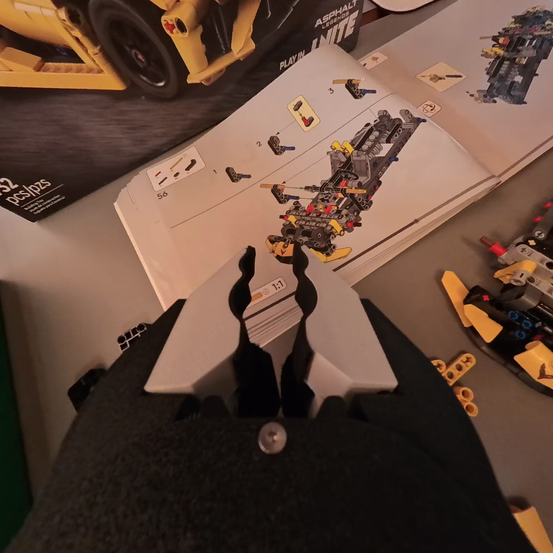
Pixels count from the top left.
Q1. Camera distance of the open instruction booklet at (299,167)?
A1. It's 205 millimetres away.

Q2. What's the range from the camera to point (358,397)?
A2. 62 millimetres from the camera.

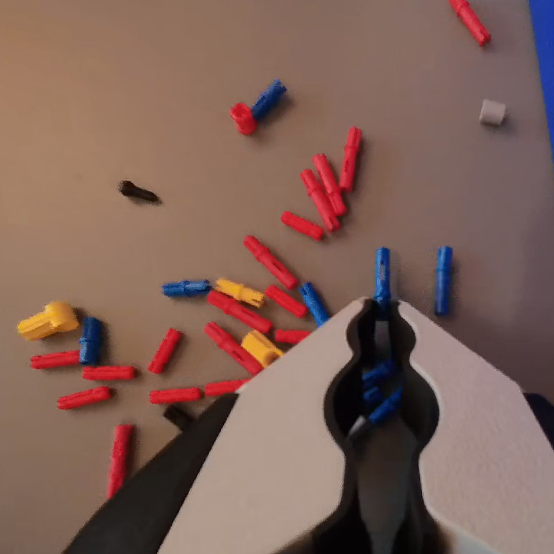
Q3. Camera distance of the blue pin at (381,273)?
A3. It's 154 millimetres away.

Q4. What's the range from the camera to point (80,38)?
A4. 216 millimetres from the camera.

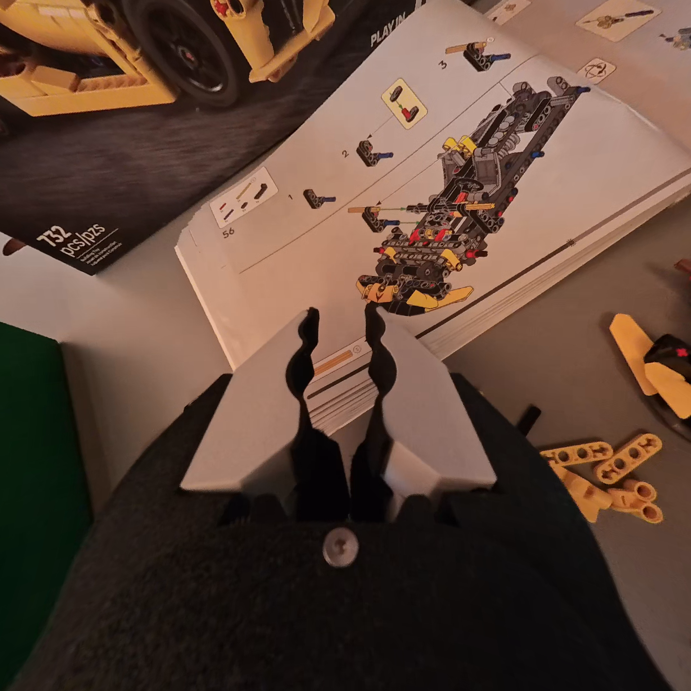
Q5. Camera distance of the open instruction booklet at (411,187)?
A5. It's 186 millimetres away.

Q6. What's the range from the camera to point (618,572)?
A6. 123 millimetres from the camera.

